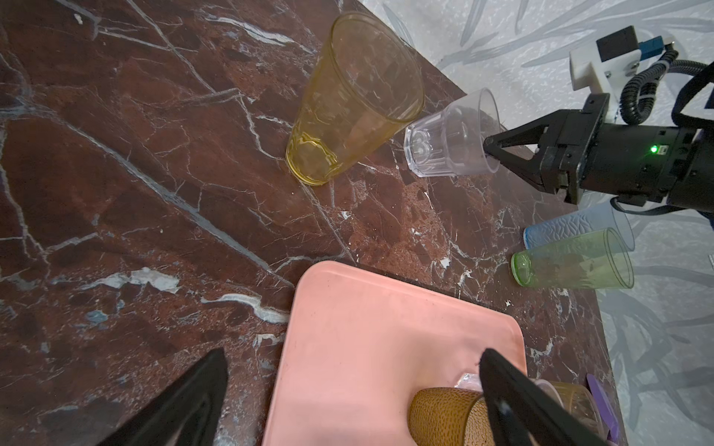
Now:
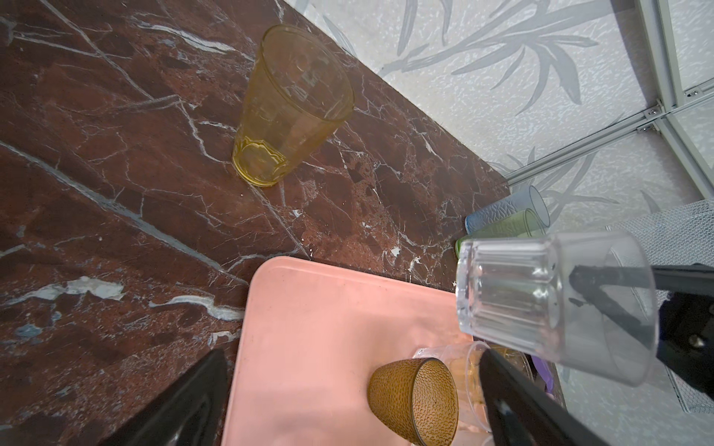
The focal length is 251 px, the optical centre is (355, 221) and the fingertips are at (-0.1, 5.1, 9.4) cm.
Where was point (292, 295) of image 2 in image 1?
[336, 302]
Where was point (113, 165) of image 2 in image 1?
[176, 158]
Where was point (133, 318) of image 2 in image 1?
[186, 313]
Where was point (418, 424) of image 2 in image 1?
out of view
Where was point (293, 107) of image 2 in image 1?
[358, 103]
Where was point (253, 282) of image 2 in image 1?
[299, 285]
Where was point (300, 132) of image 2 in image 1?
[361, 131]
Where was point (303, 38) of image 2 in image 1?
[372, 28]
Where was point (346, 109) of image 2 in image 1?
[416, 109]
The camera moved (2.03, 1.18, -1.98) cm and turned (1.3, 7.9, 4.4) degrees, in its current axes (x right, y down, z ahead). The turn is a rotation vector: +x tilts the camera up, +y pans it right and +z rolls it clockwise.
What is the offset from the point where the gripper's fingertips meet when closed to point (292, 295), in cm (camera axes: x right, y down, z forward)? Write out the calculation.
Same point in image 1: (336, 302)
Lens distortion: small
Without the rotation = (336, 302) rotated by (-1.3, -7.9, -4.4) degrees = (307, 313)
Disparity in y = 313 - 295 = 18 px
Pixels from centre = 313 - 221 = 92 px
Depth = (focal length × move down - pixels from centre × move ahead) / disparity = (251 × 1.18 - 92 × (-1.98)) / 18 = (296.18 - (-182.16)) / 18 = 478.34 / 18 = 26.6 cm
Right of the camera ≈ -6.7 cm
Down from the camera ≈ 7.3 cm
From the fingertips = (right, down, depth) - fingertips = (-6.7, 7.3, 26.6) - (-0.1, 5.1, 9.4) = (-6.6, 2.2, 17.2) cm
Would closing now pinch that exact spot? no
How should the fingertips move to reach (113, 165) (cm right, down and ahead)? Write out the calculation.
Same point in image 1: (176, 158)
Lens distortion: small
Without the rotation = (176, 158) rotated by (-1.3, -7.9, -4.4) degrees = (114, 174)
Disparity in y = 174 - 165 = 9 px, too small to triangulate
Depth ≈ 21.8 cm
Right of the camera ≈ -21.1 cm
Down from the camera ≈ -4.6 cm
From the fingertips = (right, down, depth) - fingertips = (-21.1, -4.6, 21.8) - (-0.1, 5.1, 9.4) = (-21.0, -9.7, 12.4) cm
Would closing now pinch that exact spot? no
